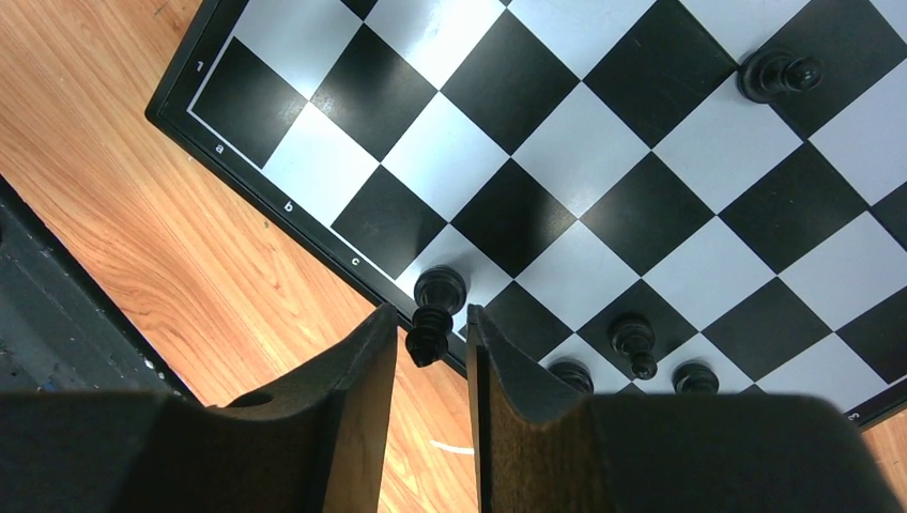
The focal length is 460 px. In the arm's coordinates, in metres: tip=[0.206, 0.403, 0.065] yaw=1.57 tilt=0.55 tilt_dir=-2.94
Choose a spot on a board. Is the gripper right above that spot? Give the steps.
Board: pixel (524, 141)
Going straight down, the gripper lands at: (430, 314)
Gap right in the picture ≈ 0.028 m
Gap up in the picture ≈ 0.053 m
Picture right, in the arm's axes = (cos(yaw), sin(yaw)) = (cos(1.57), sin(1.57)) = (0.001, 1.000)
Picture up, in the arm's axes = (-sin(yaw), cos(yaw)) = (-1.000, 0.001)
Move = gap right × picture right + gap up × picture up = 0.028 × (0.001, 1.000) + 0.053 × (-1.000, 0.001) = (-0.053, 0.028) m
Goal = tip + move = (0.206, 0.403) + (-0.053, 0.028) = (0.153, 0.431) m
Length of the move = √((-0.053)² + 0.028²) = 0.060 m
Lined up (within 0.02 m)? 0.060 ≥ 0.02, so no
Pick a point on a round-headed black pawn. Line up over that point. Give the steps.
Round-headed black pawn: pixel (694, 376)
Going straight down, the gripper lands at: (430, 314)
Gap right in the picture ≈ 0.094 m
Gap up in the picture ≈ -0.030 m
Picture right, in the arm's axes = (cos(yaw), sin(yaw)) = (cos(1.57), sin(1.57)) = (0.001, 1.000)
Picture up, in the arm's axes = (-sin(yaw), cos(yaw)) = (-1.000, 0.001)
Move = gap right × picture right + gap up × picture up = 0.094 × (0.001, 1.000) + (-0.030) × (-1.000, 0.001) = (0.030, 0.094) m
Goal = tip + move = (0.206, 0.403) + (0.030, 0.094) = (0.236, 0.497) m
Length of the move = √(0.030² + 0.094²) = 0.099 m
Lined up to begin with (within 0.02 m)? 0.099 ≥ 0.02, so no
